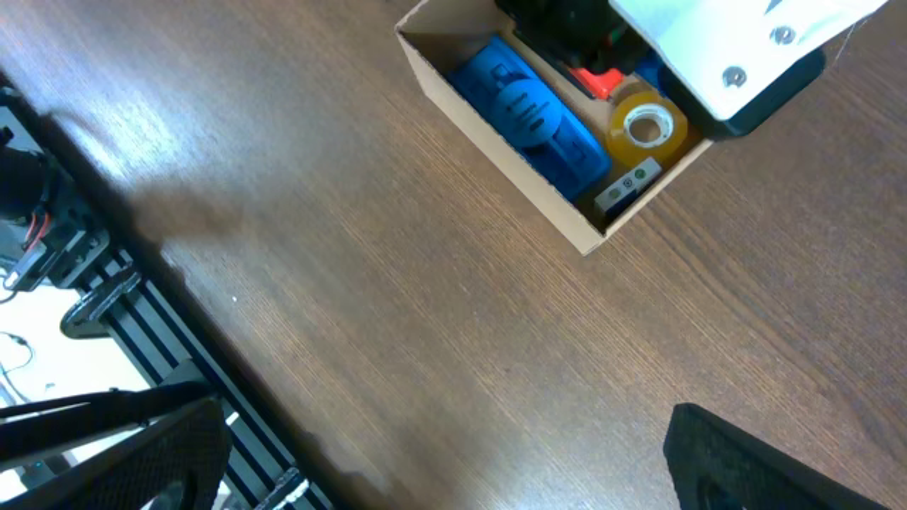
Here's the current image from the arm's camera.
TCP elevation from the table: 27.6 cm
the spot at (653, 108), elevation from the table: 2.3 cm
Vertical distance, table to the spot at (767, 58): 20.2 cm
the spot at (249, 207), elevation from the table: 0.0 cm
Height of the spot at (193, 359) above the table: 1.9 cm
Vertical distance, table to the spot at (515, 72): 1.6 cm
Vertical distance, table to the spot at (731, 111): 19.3 cm
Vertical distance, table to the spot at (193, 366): 2.1 cm
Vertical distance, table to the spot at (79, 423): 12.4 cm
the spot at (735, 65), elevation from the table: 20.0 cm
